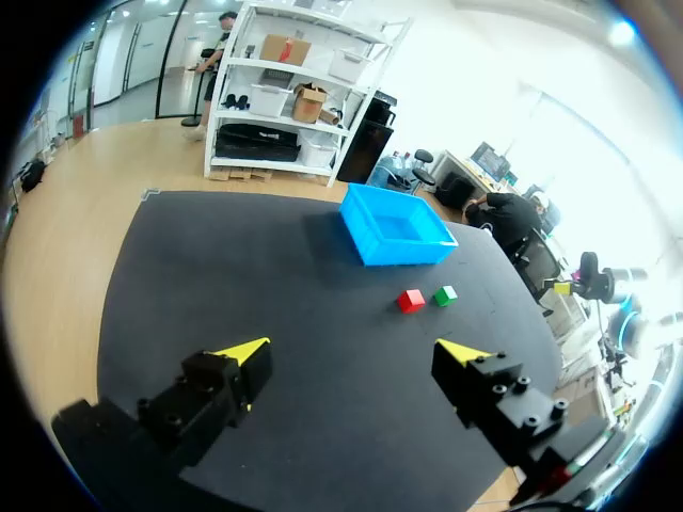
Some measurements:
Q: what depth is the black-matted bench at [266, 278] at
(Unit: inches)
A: 12.1 inches or so.
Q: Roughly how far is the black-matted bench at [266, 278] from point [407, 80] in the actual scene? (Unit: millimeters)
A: My estimate is 2404 millimeters.
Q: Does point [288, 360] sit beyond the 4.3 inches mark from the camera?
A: Yes
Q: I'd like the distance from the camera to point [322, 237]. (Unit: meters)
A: Depth: 0.411 meters.
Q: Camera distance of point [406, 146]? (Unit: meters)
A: I'd say 2.284 meters.
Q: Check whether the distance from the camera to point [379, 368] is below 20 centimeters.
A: No
